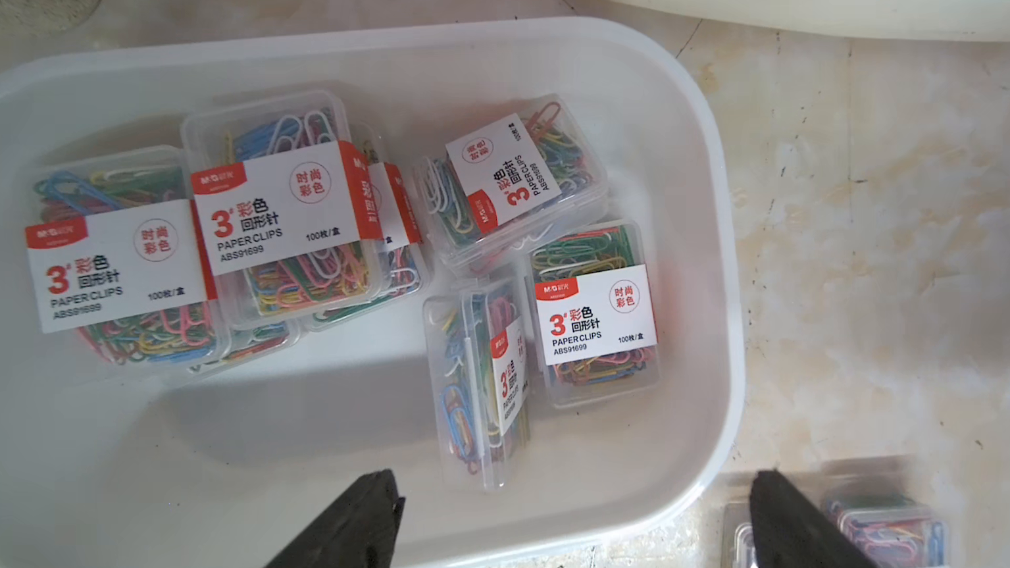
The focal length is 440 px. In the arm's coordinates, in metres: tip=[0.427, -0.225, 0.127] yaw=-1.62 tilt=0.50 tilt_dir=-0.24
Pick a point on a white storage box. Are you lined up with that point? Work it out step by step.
White storage box: at (127, 491)
Going straight down, the gripper lands at: (542, 384)
Error right in the image ≈ -0.154 m
Error up in the image ≈ -0.031 m
Image right, in the arm's axes = (cos(yaw), sin(yaw)) = (cos(-1.62), sin(-1.62)) = (-0.049, -0.999)
Image up, in the arm's axes = (-sin(yaw), cos(yaw)) = (0.999, -0.049)
Move = error right · image right + error up · image up = -0.154 · (-0.049, -0.999) + (-0.031) · (0.999, -0.049) = (-0.023, 0.155) m
Target = tip + move = (0.427, -0.225) + (-0.023, 0.155) = (0.404, -0.070) m
Distance to move = √((-0.023)² + 0.155²) = 0.157 m
Lined up (within 0.02 m)? 0.157 ≥ 0.02, so no
